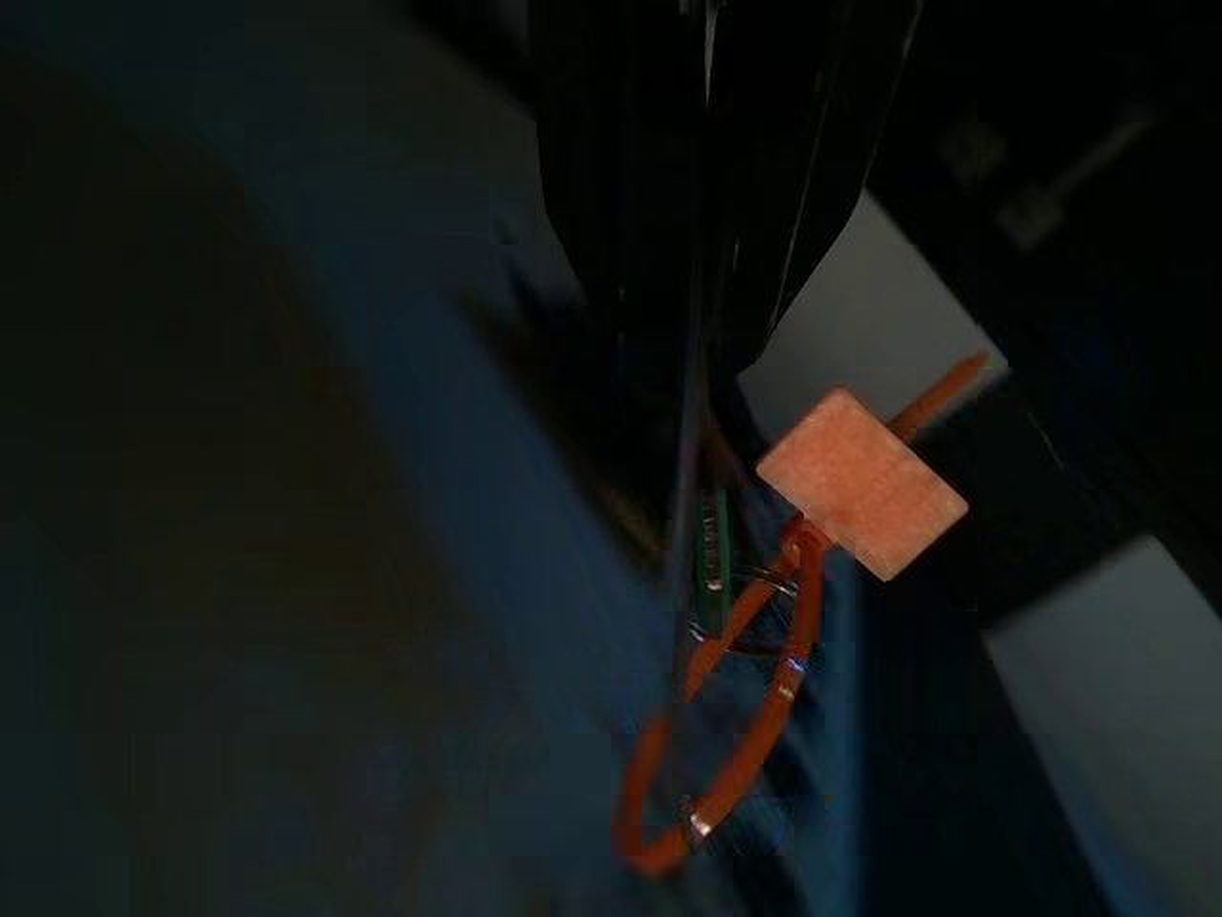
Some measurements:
(1) Width of the orange tag please. (Unit: millimeters)
Solution: 30 mm
(2) How long is the orange tag, as best you can tell, in millimeters?
Solution: 45 mm
